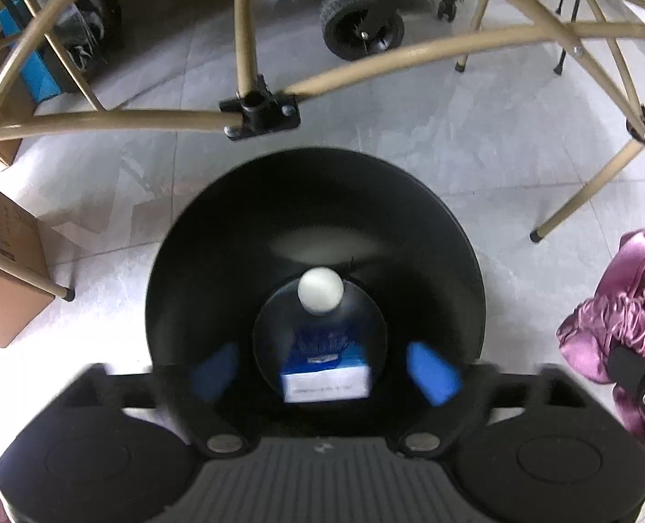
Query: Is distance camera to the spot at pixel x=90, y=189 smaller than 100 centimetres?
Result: yes
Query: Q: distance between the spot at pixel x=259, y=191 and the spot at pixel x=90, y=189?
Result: around 511 millimetres
